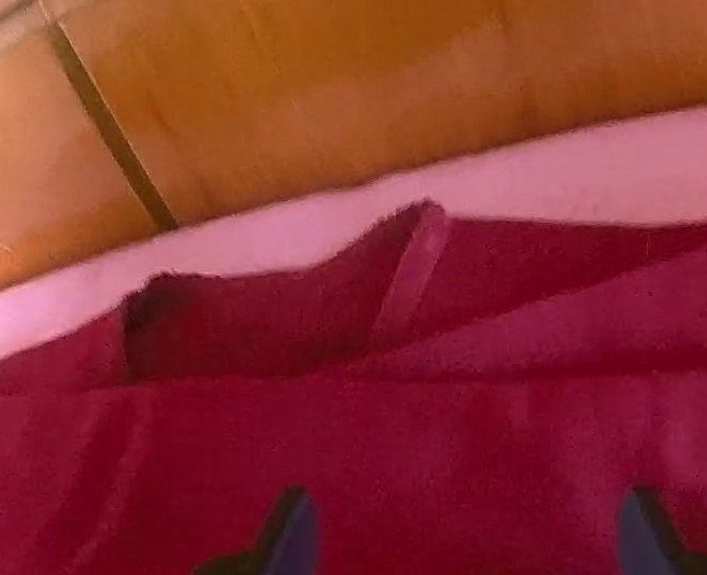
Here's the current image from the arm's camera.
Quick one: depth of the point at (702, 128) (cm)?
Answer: 29.4 cm
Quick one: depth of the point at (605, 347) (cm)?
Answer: 16.9 cm
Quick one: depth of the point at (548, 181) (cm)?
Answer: 29.8 cm
